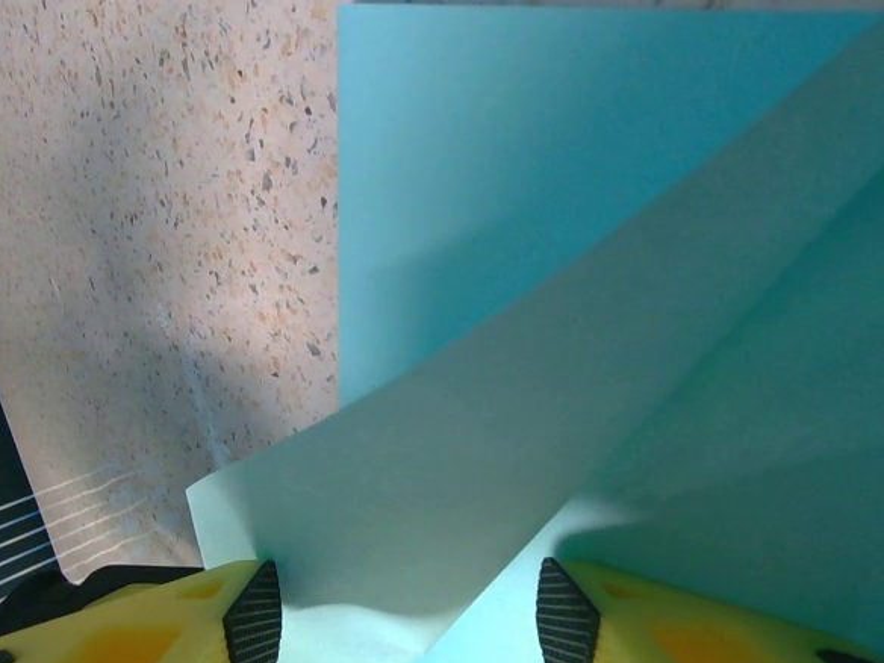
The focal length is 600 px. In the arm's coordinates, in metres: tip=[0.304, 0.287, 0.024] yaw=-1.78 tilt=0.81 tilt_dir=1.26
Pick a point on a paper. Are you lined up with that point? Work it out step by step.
Paper: pixel (397, 506)
Going straight down, the gripper lands at: (410, 589)
Error right in the image ≈ 0.000 m
Error up in the image ≈ 0.017 m
Image right, in the arm's axes = (cos(yaw), sin(yaw)) = (cos(-1.78), sin(-1.78)) = (-0.208, -0.978)
Image up, in the arm's axes = (-sin(yaw), cos(yaw)) = (0.978, -0.208)
Move = error right · image right + error up · image up = 0.000 · (-0.208, -0.978) + 0.017 · (0.978, -0.208) = (0.017, -0.004) m
New position = tip + move = (0.304, 0.287) + (0.017, -0.004) = (0.321, 0.283) m
Length of the move = √(0.017² + (-0.004)²) = 0.017 m
Lined up (within 0.02 m)? 0.017 < 0.02, so yes
